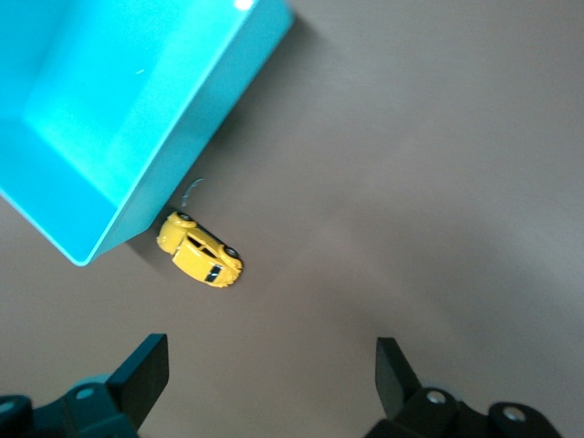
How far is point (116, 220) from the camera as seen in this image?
32.4cm

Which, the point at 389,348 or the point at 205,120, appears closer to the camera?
the point at 389,348

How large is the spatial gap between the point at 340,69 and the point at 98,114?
0.29 m

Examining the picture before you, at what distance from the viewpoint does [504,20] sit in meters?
0.30

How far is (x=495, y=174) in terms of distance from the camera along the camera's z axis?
329 mm

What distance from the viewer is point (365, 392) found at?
41.4 cm

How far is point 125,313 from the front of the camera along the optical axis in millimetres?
475

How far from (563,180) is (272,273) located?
30.0 centimetres

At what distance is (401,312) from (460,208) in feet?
0.41

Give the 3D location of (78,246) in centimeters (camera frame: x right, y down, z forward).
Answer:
(-21.8, 2.4, 35.4)

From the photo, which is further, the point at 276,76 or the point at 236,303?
the point at 236,303

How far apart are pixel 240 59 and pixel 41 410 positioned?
0.888 ft

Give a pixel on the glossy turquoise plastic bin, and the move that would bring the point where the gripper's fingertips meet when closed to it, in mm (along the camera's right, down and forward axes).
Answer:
[110, 118], offset (-207, -186, 250)

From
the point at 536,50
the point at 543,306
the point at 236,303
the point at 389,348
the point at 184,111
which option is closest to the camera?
the point at 389,348

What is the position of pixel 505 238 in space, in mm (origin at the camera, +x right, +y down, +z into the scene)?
(204, 15, 339)

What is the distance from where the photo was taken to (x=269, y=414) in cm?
45.5

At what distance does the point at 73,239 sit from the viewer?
0.36 m

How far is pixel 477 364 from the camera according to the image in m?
0.37
